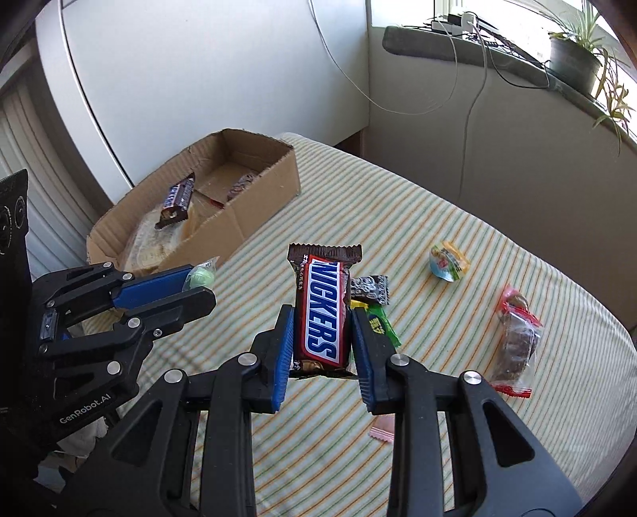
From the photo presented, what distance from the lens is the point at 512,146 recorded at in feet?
1.24

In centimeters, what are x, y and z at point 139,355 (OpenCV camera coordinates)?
(-8.1, 4.7, 8.0)

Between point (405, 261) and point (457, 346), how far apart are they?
0.10m

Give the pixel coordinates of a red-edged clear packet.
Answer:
(516, 342)

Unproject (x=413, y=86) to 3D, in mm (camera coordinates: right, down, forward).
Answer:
(225, -398, 464)

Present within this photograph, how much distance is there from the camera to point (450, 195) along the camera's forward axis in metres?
0.59

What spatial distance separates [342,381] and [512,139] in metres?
0.56

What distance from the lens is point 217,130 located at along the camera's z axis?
0.34 metres

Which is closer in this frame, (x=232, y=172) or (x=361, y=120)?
(x=232, y=172)

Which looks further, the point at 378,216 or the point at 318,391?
the point at 378,216

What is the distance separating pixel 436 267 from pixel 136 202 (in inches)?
14.42

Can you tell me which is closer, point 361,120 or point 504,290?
point 504,290

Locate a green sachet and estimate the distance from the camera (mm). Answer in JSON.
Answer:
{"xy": [380, 324], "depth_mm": 186}

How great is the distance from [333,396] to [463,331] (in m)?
0.12

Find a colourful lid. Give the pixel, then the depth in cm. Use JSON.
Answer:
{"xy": [450, 263], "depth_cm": 19.8}

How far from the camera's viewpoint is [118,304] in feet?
0.34

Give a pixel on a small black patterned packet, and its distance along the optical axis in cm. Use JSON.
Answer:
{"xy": [370, 288], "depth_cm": 20.2}

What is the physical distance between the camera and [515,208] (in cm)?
45.8

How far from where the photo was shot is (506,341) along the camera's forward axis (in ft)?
0.48

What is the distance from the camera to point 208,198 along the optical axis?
0.30 metres

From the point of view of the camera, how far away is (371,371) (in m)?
0.07
